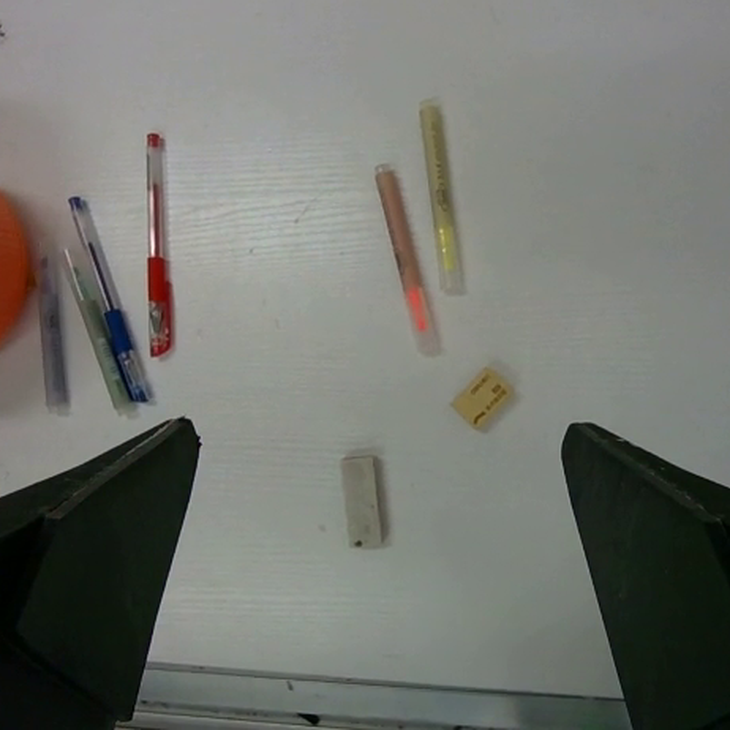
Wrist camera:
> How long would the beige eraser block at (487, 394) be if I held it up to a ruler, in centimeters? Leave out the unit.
3.3
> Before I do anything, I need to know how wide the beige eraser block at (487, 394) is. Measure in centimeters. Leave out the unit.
2.3
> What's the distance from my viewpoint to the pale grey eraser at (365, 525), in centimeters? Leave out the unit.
37.3
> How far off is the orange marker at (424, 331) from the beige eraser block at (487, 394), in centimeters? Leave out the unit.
5.4
